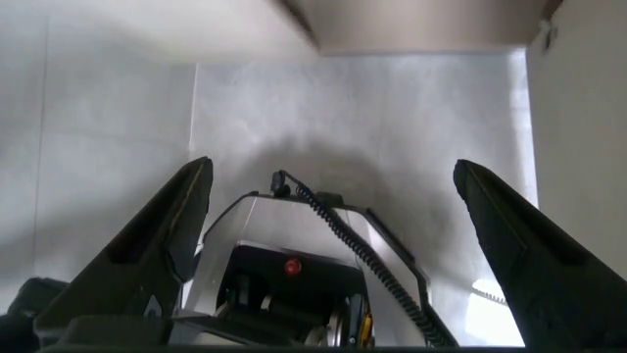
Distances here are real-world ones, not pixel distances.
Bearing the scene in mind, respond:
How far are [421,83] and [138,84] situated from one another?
0.67 m

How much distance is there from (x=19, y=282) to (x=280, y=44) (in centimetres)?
66.8

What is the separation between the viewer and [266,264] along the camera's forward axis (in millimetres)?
621

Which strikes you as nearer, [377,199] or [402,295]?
[402,295]

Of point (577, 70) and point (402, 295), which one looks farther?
point (402, 295)

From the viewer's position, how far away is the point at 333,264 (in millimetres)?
571

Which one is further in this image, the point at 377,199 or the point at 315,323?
the point at 377,199

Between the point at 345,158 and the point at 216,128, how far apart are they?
39.7 cm

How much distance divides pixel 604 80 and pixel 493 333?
604 mm

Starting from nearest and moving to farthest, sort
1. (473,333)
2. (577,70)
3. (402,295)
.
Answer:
(577,70), (402,295), (473,333)

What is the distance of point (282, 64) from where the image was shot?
0.86 m

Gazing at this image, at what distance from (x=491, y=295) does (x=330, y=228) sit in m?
0.42

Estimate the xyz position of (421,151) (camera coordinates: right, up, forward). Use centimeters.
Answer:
(25.0, 5.3, 74.1)

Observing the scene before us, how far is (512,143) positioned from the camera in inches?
26.64

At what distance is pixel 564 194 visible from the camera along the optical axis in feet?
1.36

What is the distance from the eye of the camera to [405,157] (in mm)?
754

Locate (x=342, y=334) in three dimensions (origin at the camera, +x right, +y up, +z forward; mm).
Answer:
(54, -299, 593)

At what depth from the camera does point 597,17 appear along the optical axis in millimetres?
304

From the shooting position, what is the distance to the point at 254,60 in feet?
2.44

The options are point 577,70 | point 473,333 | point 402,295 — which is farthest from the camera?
point 473,333

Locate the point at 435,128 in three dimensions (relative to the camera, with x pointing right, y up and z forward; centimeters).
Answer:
(27.8, 10.3, 73.0)

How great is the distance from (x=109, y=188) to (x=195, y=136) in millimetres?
293

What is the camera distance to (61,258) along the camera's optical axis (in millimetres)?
656
